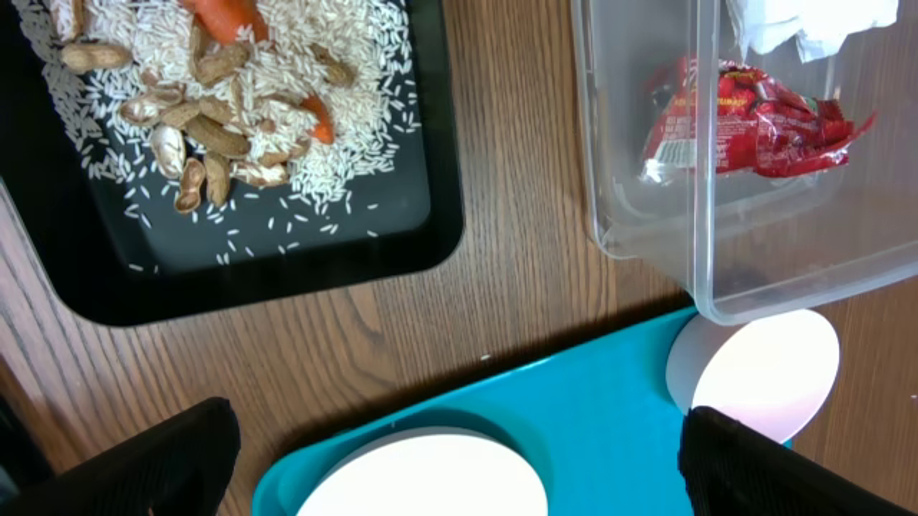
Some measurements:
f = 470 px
Is the gripper going to be short of the black tray at 88,241 even after moving 6.2 centimetres in the direction it points? Return a boolean.
=> true
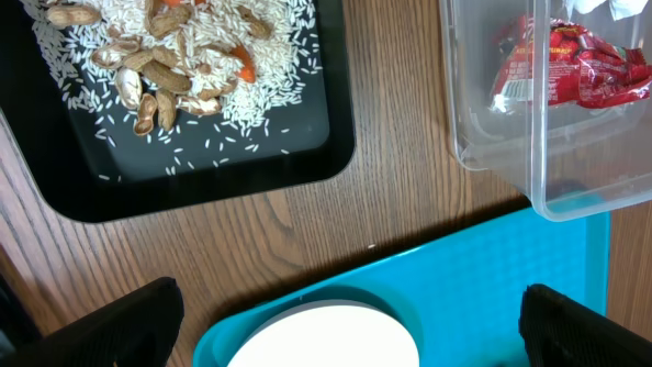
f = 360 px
Is the gripper going to be short of the black tray at 69,157 even after moving 10 centimetres in the direction it points? Return a boolean.
=> true
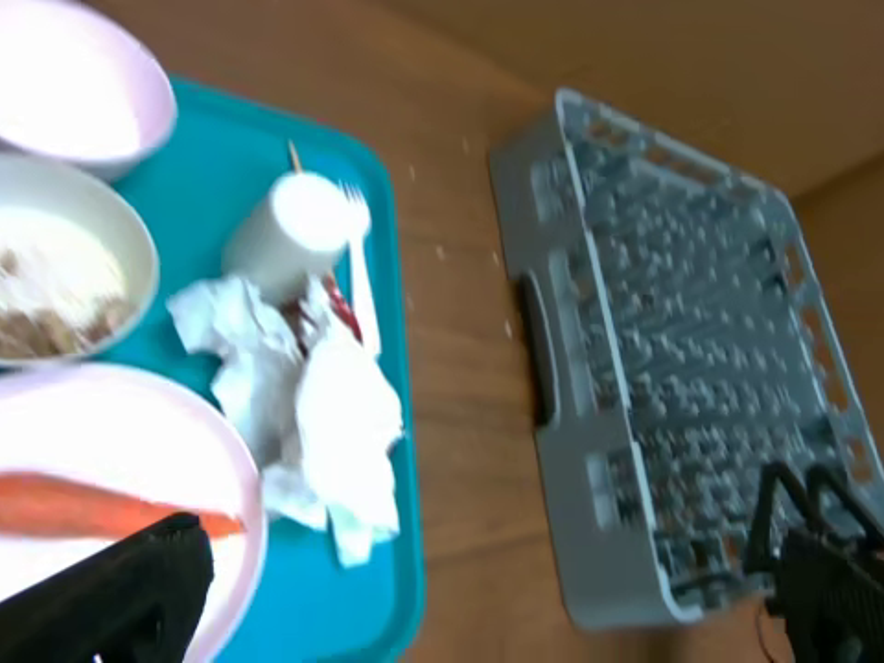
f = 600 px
Is the gripper going to be short of the plate at 98,424 even after moving 31 centimetres in the direction it points? Return a boolean.
=> false
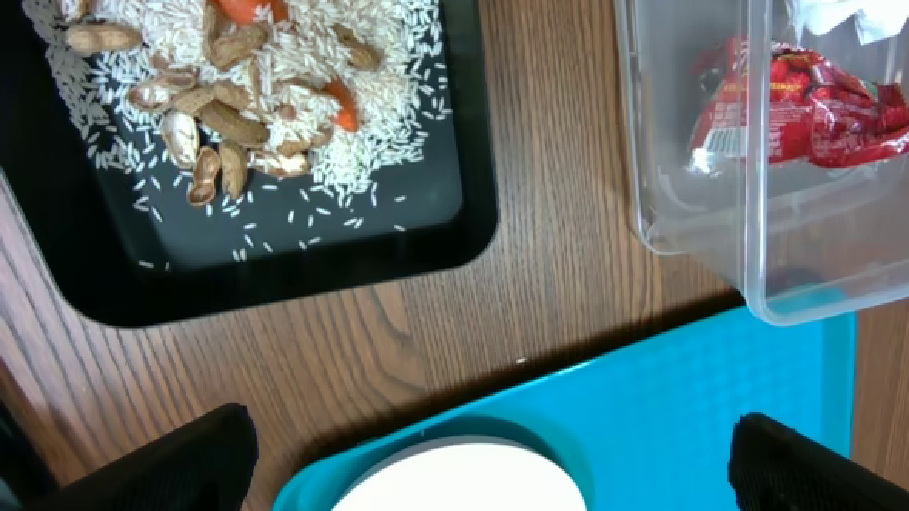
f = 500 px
Is the gripper going to be short of the teal tray at 627,416 even after moving 15 centimetres in the direction it points? Return a boolean.
=> true
